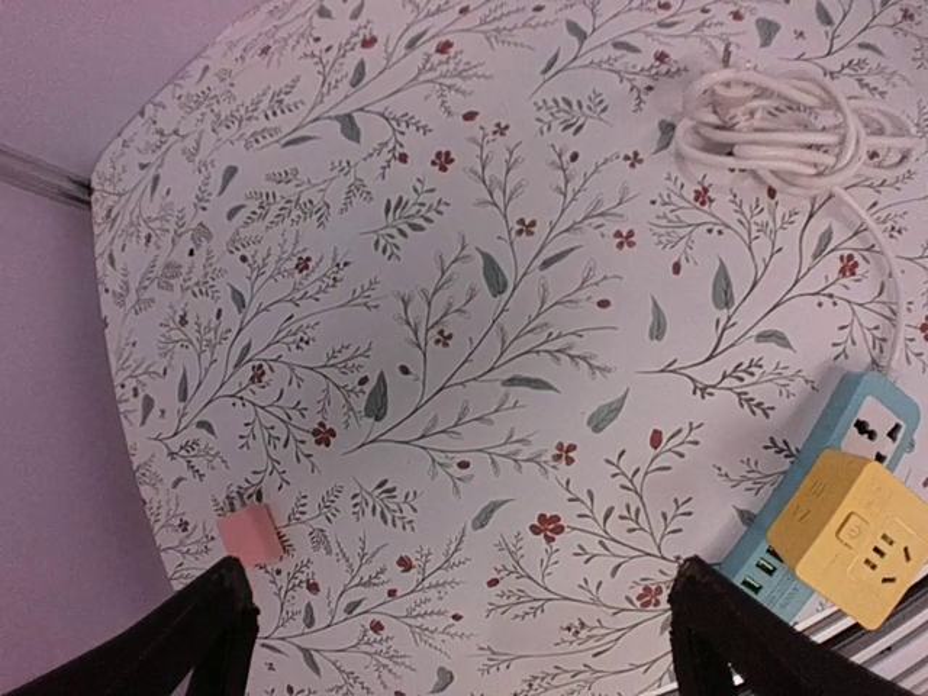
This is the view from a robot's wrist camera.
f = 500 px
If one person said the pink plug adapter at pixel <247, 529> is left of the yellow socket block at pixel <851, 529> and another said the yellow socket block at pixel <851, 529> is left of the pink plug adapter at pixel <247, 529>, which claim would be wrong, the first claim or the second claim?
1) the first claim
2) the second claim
2
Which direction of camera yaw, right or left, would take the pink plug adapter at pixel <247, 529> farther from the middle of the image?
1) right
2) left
1
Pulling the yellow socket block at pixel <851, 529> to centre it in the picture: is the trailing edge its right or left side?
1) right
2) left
1
